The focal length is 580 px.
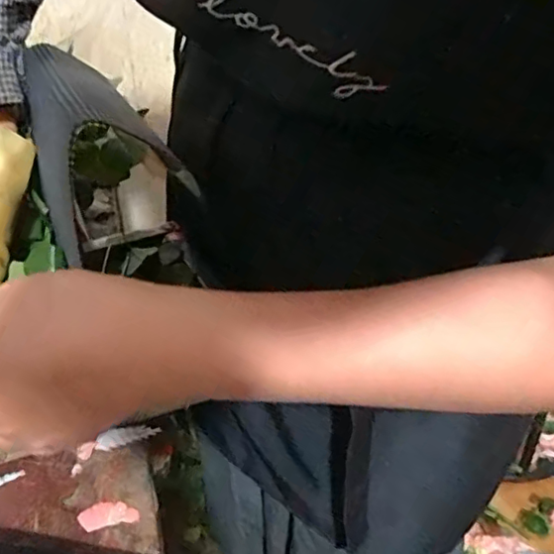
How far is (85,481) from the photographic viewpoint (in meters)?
0.30

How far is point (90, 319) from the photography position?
0.22 m

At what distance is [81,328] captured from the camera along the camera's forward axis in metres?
0.22

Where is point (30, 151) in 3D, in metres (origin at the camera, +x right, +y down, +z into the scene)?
(-0.174, -0.087, 0.390)

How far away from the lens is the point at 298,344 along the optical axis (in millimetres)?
224

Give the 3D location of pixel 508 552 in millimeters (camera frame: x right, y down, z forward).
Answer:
(453, 556, 1190)

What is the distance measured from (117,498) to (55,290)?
12.7 centimetres

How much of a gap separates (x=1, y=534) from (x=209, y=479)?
1.404ft

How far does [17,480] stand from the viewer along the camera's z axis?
294 mm

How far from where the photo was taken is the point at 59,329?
0.22m

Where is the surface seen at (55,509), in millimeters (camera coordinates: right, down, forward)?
(-117, 123, 279)

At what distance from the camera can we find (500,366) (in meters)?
0.25

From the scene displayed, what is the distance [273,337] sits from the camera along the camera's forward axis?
0.22 metres

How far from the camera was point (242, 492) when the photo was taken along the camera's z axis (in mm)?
628

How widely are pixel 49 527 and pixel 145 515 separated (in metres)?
0.05
